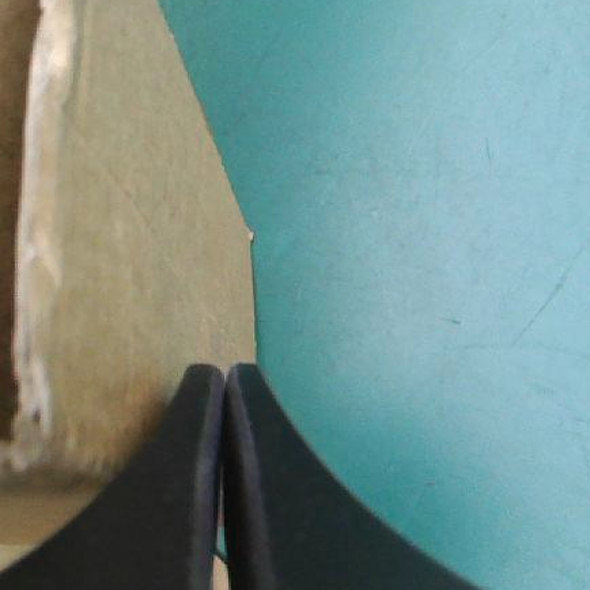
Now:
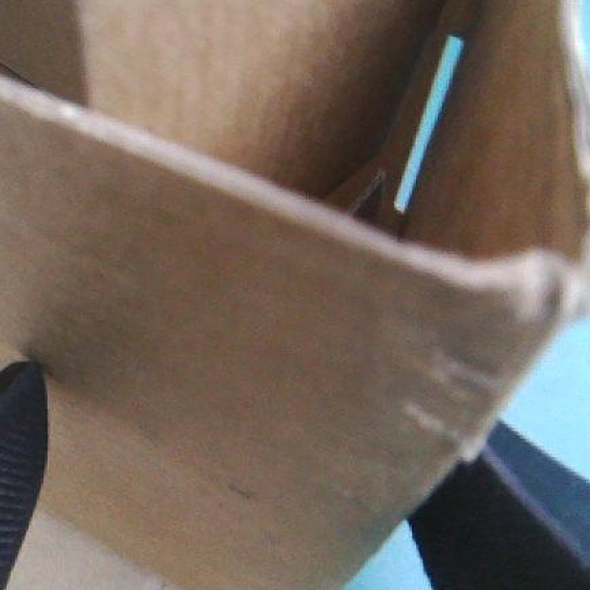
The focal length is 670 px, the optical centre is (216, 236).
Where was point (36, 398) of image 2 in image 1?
on the gripper
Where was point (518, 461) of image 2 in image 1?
on the gripper
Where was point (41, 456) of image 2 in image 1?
on the gripper
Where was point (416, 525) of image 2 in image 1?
on the gripper
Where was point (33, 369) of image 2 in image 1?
on the gripper
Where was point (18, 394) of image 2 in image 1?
on the gripper
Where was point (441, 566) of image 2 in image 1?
on the gripper
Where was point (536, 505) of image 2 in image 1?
on the gripper
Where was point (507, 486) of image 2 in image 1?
on the gripper
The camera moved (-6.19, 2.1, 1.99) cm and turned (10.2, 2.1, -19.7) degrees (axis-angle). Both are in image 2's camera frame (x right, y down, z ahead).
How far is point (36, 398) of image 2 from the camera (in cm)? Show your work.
In image 1: it moves with the camera, so can't triangulate
Depth by eye ≈ 11.3 cm
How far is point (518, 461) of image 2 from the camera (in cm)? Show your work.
In image 1: it moves with the camera, so can't triangulate
Depth by eye ≈ 8.8 cm
